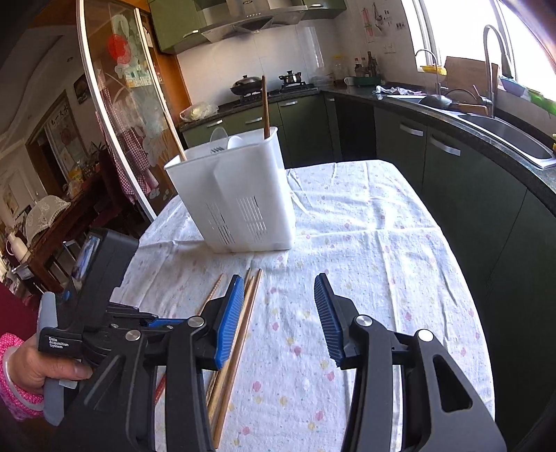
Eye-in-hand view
Work out whether the surface at (361, 120) or the surface at (270, 79) is the more distant one.
the surface at (270, 79)
Measure how far the surface at (353, 226) and the surface at (222, 103) are from each other.
roughly 224.5 cm
The surface at (402, 143) is how far from the surface at (125, 298)?
roughly 97.2 cm
So how far away from us is the surface at (222, 103) in this picture?
roughly 196.0 cm
What's the length of the vector from the surface at (270, 79) to the surface at (329, 48)?
roughly 75.8 cm
The surface at (125, 298) and the surface at (329, 48): how much farther off is the second one?
roughly 133.1 cm
So how far away from us is the surface at (353, 226) in this picture?
roughly 30.2 cm
